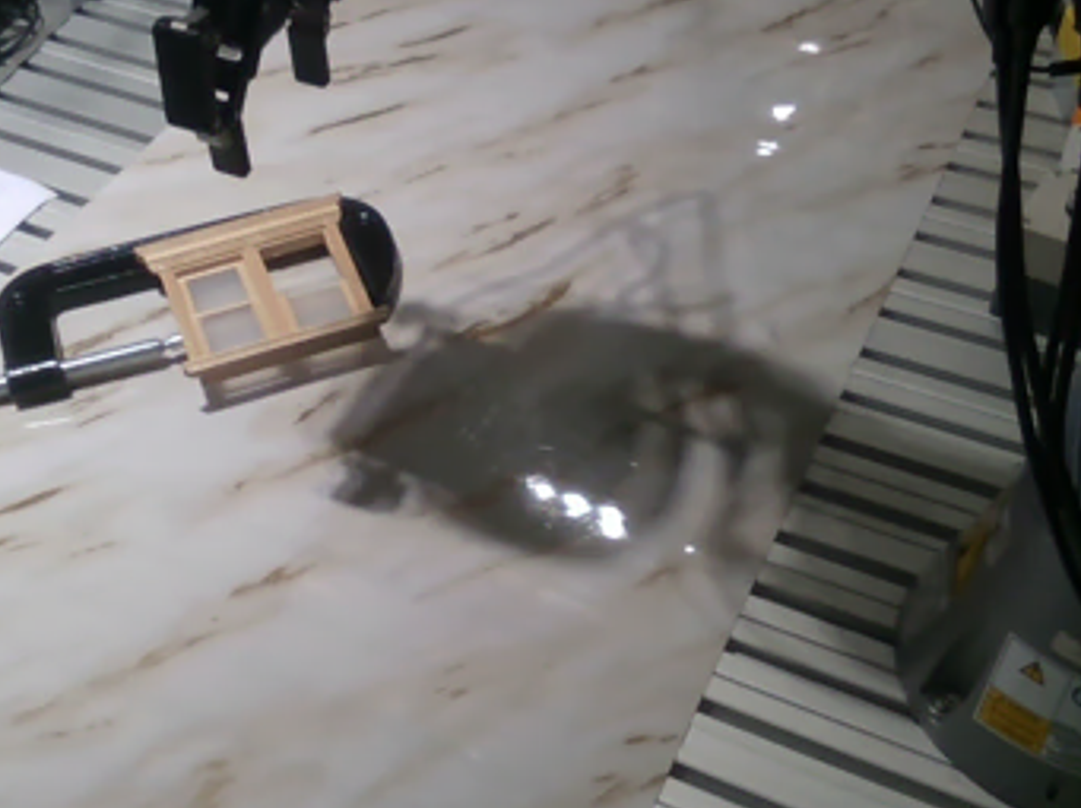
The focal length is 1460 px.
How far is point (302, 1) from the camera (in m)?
0.794
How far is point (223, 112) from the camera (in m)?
0.771
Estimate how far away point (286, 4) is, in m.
0.791
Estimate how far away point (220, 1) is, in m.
0.739
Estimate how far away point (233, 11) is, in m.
0.745
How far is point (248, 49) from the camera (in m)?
0.762
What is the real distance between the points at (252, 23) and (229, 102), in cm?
4.2
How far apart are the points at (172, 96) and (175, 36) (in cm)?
3.5
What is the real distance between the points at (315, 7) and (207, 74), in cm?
10.0
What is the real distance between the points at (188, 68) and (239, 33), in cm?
3.7
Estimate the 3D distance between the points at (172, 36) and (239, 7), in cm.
4.2
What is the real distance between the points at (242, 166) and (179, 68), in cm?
7.5
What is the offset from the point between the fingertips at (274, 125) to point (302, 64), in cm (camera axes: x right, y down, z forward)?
1.5, -3.9, 1.7
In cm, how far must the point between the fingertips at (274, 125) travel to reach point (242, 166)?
5.0
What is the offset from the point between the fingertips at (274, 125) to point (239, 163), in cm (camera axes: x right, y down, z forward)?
-1.4, 2.9, -3.9
